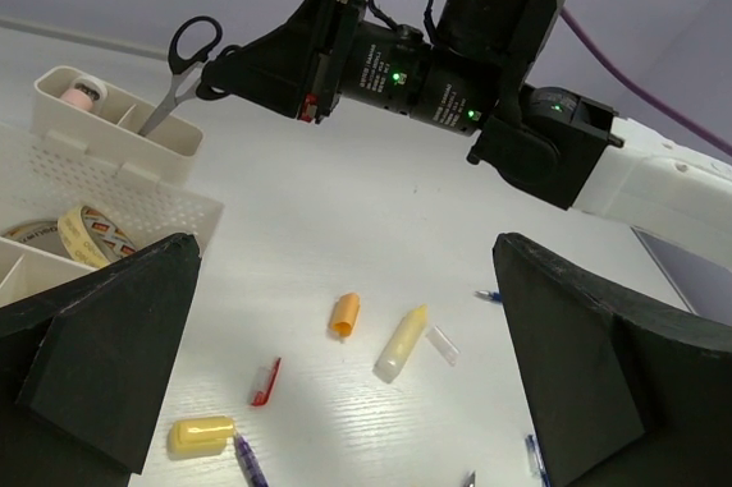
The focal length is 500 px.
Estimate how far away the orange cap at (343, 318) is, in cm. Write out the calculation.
Real size ~ 4.3 cm
Opposite edges: (338, 334), (352, 293)
Size in pixels = sqrt((352 - 338)**2 + (334 - 293)**2) = 43 px
Depth = focal length * real size / size in pixels = 500 * 4.3 / 43 = 50.0 cm
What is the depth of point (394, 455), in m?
0.438
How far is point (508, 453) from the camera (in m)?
0.486
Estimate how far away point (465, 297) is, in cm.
60.7
